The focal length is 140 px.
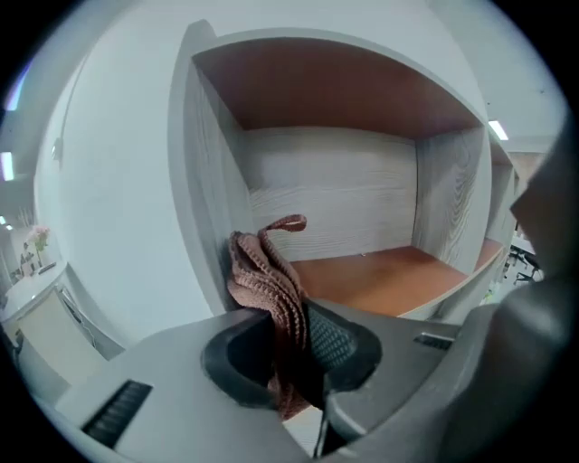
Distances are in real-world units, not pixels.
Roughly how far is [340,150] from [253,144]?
0.401 feet

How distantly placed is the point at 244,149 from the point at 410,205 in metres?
0.295

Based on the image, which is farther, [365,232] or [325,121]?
[365,232]

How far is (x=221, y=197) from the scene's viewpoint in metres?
0.101

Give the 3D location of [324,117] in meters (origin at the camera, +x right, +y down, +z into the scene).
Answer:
(0.044, -0.142, 0.138)

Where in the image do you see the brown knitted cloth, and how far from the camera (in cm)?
(267, 280), 8.7 cm

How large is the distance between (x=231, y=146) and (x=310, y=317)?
0.173 metres

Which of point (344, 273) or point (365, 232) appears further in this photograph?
point (365, 232)

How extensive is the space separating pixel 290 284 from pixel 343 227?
148 mm

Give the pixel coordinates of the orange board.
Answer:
[381, 280]

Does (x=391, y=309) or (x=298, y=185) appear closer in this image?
(x=391, y=309)

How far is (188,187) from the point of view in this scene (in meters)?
0.063

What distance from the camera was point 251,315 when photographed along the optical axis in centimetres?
8.2

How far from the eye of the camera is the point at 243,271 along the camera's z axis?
0.091m

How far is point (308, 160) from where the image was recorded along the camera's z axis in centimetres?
17.6

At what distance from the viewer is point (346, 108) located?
0.116m

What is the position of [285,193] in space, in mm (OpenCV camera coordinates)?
(-5, -54, 186)

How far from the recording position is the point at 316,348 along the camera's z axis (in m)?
0.080

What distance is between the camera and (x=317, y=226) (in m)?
0.204
